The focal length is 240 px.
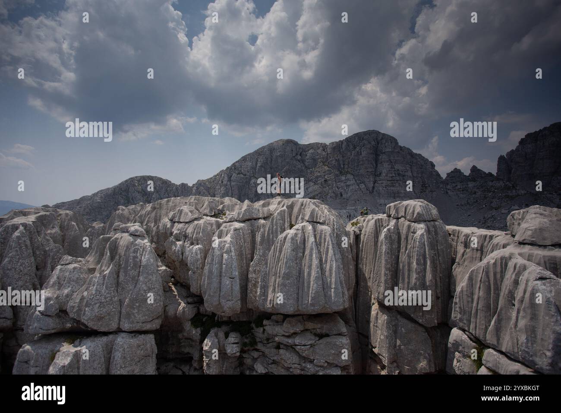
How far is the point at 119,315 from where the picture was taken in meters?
13.3

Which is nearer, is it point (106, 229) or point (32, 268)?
point (32, 268)

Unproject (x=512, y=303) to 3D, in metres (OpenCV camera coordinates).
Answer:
(9.47, 3.97, 9.77)

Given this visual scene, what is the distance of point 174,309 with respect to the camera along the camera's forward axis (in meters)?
17.3

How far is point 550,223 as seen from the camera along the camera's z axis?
417 inches

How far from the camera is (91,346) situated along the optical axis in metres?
12.3

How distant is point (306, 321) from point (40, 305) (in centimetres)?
1486

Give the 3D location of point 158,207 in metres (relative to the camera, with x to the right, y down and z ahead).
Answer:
(-20.42, 0.11, 40.06)

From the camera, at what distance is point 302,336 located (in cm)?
1420

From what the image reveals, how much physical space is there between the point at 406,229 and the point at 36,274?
1052 inches

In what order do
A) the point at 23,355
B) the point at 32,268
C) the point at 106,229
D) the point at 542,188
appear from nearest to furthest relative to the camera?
the point at 23,355, the point at 32,268, the point at 106,229, the point at 542,188

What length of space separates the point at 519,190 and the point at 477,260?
91.5m

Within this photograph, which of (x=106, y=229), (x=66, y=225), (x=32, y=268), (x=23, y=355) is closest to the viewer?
(x=23, y=355)

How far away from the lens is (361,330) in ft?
58.5

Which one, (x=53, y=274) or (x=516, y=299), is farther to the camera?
(x=53, y=274)

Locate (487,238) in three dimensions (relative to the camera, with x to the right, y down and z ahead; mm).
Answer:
(11429, 1748, 13180)

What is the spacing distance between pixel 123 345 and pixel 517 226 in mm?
21081

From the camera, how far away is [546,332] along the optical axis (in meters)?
8.30

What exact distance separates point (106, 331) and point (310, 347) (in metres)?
11.4

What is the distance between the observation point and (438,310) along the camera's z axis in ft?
46.6

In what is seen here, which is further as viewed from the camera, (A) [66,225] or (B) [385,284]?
(A) [66,225]

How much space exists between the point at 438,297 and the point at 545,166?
9272cm

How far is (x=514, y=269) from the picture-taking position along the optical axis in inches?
391
